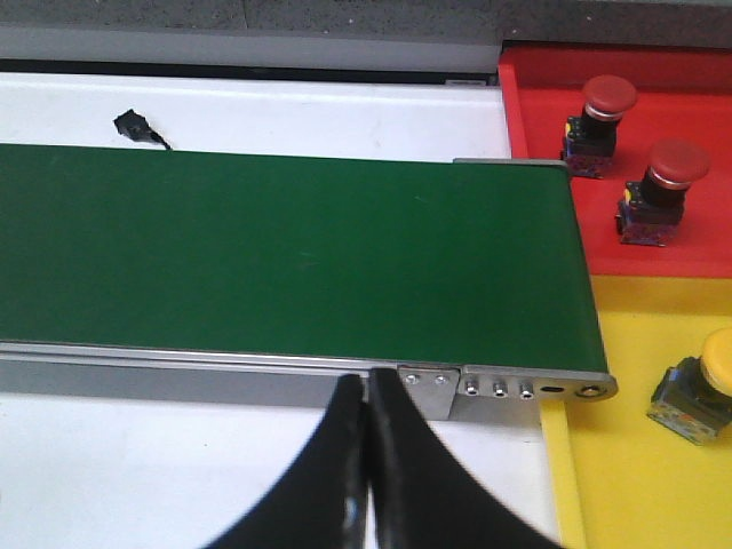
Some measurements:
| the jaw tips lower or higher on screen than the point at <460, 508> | higher |
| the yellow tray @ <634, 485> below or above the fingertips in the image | below |
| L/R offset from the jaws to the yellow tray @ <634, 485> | right 15.0 cm |
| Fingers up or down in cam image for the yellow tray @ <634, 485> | down |
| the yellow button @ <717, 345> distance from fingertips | 24.9 cm |
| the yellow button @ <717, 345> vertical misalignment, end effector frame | down 7.1 cm |
